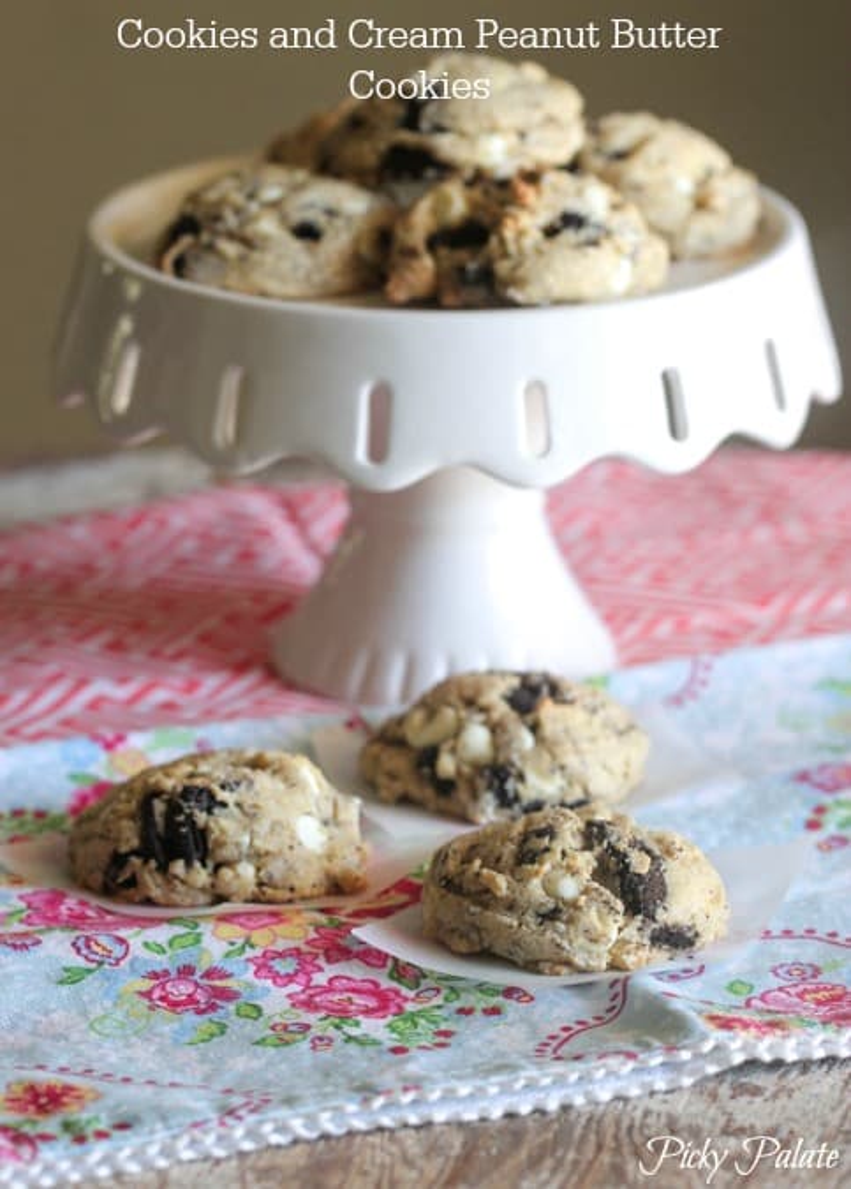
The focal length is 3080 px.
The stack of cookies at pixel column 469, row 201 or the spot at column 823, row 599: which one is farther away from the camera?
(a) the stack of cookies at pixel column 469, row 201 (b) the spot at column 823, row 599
(b)

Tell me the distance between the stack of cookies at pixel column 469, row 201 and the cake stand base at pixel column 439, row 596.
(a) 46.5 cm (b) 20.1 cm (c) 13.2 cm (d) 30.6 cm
(c)

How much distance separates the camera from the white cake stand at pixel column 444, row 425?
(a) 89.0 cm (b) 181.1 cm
(a)

